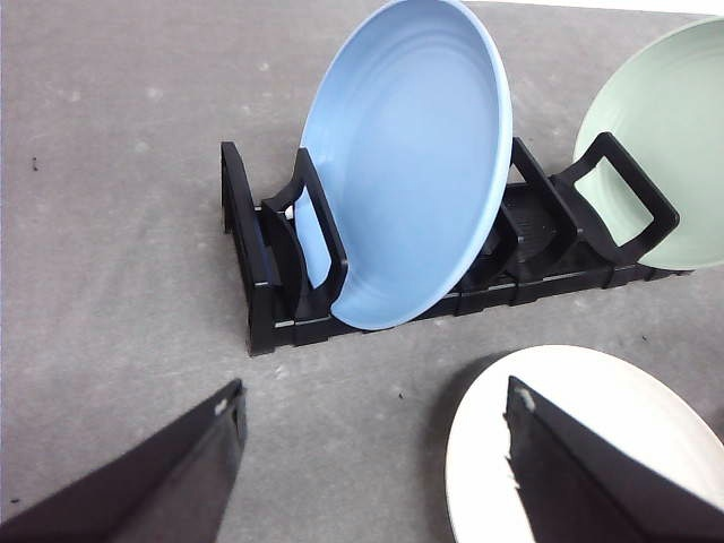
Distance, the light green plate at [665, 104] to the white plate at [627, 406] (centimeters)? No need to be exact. 26 cm.
